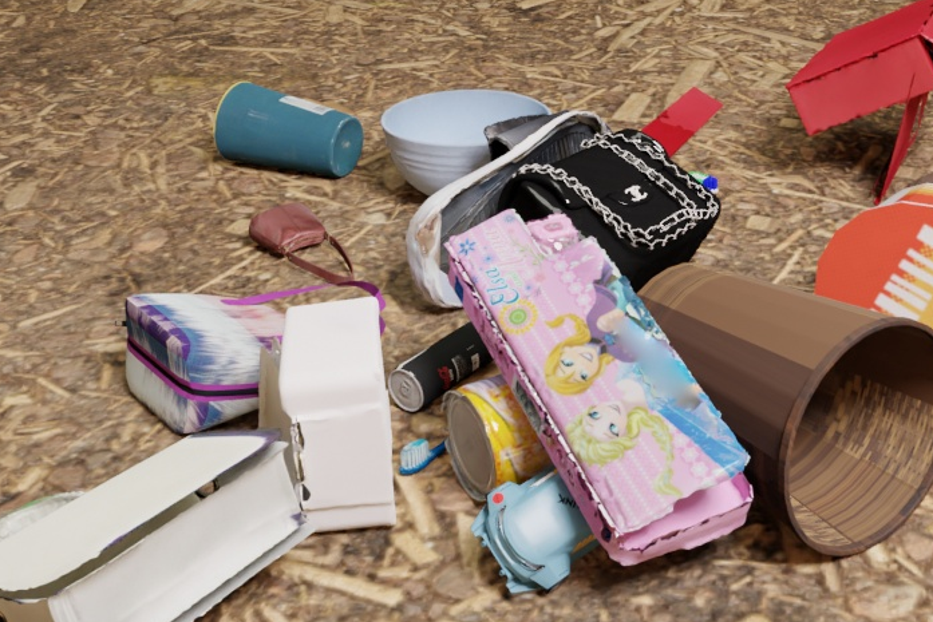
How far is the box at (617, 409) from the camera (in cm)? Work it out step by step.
Opposite edges: (507, 210), (700, 546)
Actual size ≈ 21.2 cm
Size in pixels = √((700 − 507)² + (546 − 210)²) = 387 px
Focal length ≈ 1230 px
Depth = focal length × actual size / size in pixels = 1230 × 21.2 / 387 = 67.4 cm
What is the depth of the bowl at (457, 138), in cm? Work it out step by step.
Opposite edges: (404, 178), (540, 101)
Actual size ≈ 14.1 cm
Size in pixels = √((540 − 404)² + (178 − 101)²) = 156 px
Depth = focal length × actual size / size in pixels = 1230 × 14.1 / 156 = 111.2 cm
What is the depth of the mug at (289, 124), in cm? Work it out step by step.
Opposite edges: (216, 115), (360, 157)
Actual size ≈ 14.1 cm
Size in pixels = √((360 − 216)² + (157 − 115)²) = 150 px
Depth = focal length × actual size / size in pixels = 1230 × 14.1 / 150 = 115.6 cm
